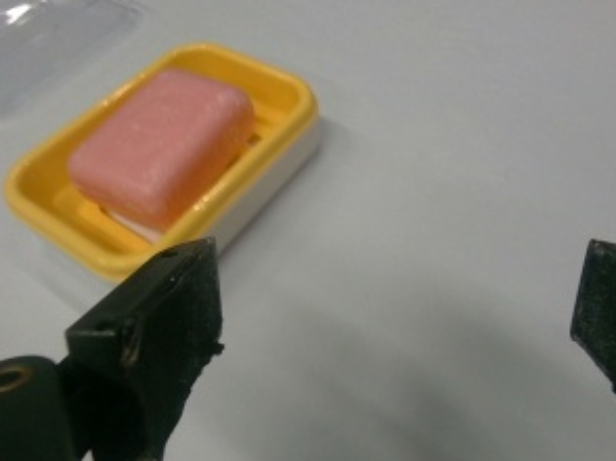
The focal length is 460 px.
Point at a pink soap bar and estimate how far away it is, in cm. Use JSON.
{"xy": [149, 162], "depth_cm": 19.0}
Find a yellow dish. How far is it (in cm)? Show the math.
Position in the image: (47, 204)
Opposite edges: (60, 247), (294, 77)
Size in pixels = sqrt((294 - 60)**2 + (247 - 77)**2) = 289 px
Physical size ~ 13.0 cm
Depth = focal length * physical size / size in pixels = 460 * 13.0 / 289 = 20.7 cm
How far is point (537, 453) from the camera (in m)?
0.17
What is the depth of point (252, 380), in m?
0.18
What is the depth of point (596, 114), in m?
0.26
